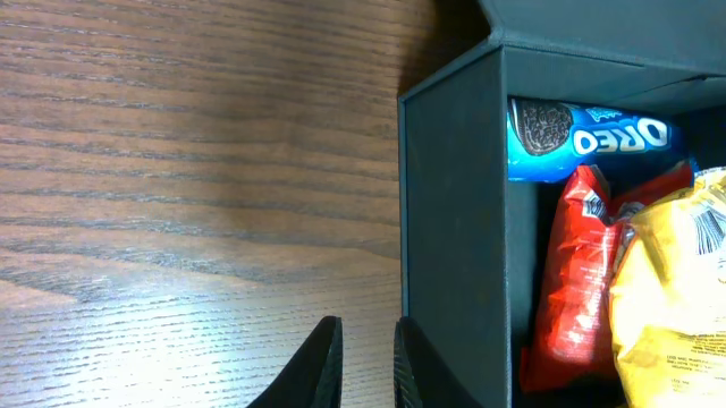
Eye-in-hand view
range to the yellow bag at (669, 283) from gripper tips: 0.175 meters
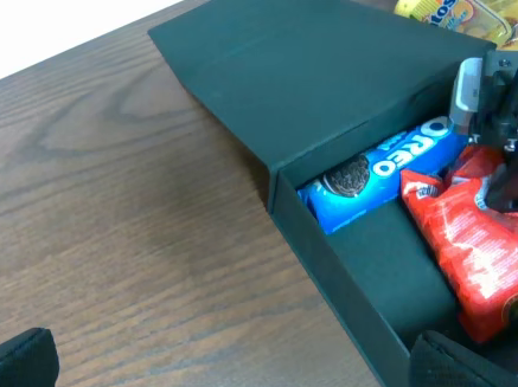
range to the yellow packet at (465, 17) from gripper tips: 0.378 meters
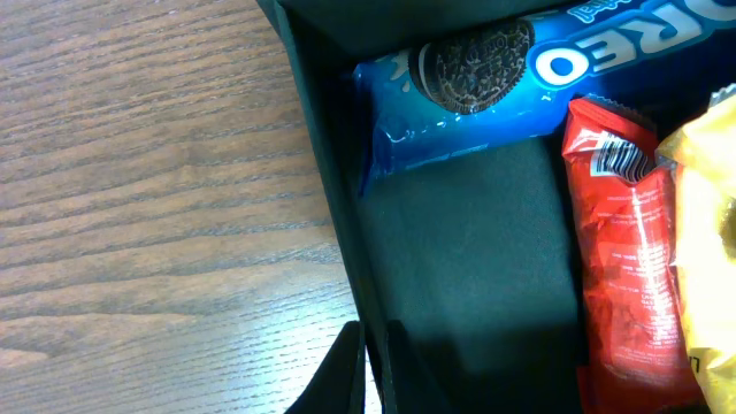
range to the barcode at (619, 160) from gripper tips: 0.103 meters
